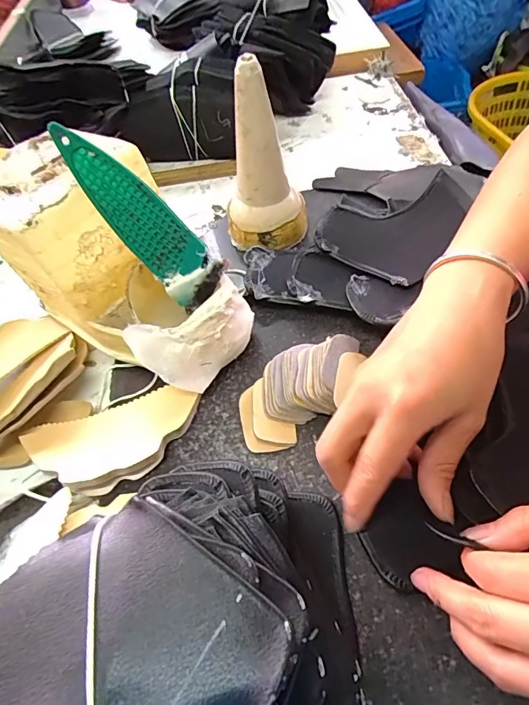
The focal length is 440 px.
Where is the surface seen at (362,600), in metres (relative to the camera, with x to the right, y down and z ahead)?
(0.052, 0.132, 0.229)

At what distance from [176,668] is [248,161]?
33.3cm

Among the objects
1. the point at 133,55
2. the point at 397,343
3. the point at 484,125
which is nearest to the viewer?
the point at 397,343

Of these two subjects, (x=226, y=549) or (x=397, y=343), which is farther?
(x=397, y=343)

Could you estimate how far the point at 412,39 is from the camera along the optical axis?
186.8 cm

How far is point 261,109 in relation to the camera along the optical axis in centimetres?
33.0

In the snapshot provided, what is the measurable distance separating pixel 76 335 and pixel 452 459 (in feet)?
0.990

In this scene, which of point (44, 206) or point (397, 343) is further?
point (44, 206)

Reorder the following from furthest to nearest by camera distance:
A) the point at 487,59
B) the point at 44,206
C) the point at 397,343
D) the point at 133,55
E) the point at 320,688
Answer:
the point at 487,59, the point at 133,55, the point at 44,206, the point at 397,343, the point at 320,688

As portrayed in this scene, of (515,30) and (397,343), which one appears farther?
(515,30)

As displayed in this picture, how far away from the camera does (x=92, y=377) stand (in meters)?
0.370

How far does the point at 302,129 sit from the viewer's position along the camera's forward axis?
566mm

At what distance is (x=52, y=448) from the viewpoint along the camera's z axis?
304 mm

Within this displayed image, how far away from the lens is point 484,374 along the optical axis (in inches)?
8.65

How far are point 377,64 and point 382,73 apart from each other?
1.6 centimetres

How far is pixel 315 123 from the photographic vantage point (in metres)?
0.573

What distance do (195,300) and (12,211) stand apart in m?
0.124

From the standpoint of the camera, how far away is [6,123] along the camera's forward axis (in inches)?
19.28

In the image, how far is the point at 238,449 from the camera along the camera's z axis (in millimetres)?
291

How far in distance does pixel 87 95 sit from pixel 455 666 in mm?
566

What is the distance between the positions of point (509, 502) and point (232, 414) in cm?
17.7

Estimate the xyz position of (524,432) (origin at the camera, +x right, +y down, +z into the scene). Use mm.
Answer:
(152, 47, 251)

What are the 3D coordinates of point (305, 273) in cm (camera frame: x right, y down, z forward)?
(3.3, -6.3, 35.4)
